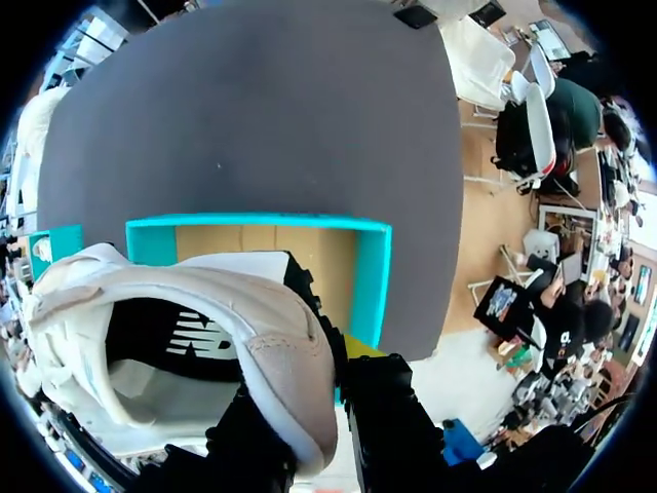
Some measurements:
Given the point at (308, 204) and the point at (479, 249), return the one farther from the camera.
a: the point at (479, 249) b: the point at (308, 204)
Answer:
a: the point at (479, 249)
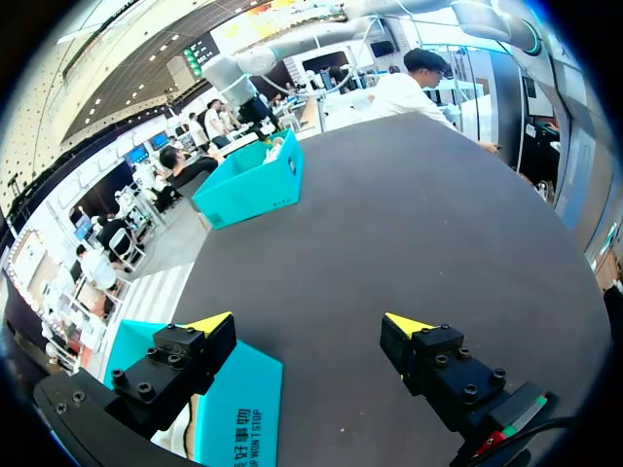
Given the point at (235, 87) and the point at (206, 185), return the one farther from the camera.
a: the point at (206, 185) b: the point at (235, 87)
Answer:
a: the point at (206, 185)
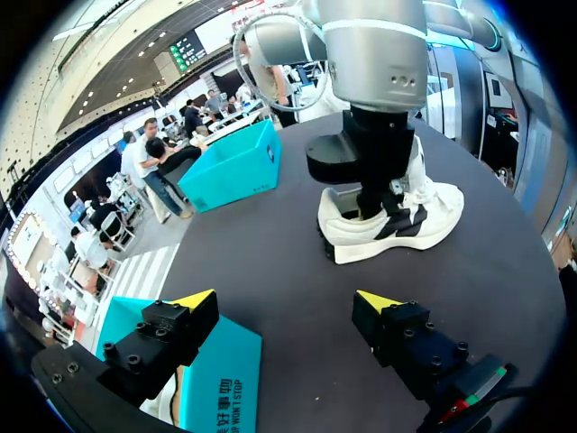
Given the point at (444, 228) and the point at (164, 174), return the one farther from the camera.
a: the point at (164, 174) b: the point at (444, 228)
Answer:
a: the point at (164, 174)
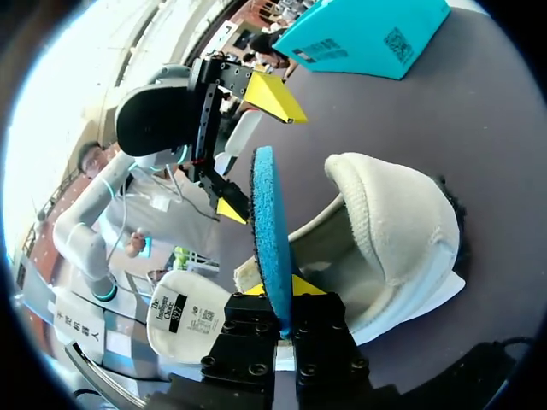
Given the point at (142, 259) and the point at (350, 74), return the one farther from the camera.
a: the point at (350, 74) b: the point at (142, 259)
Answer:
b: the point at (142, 259)
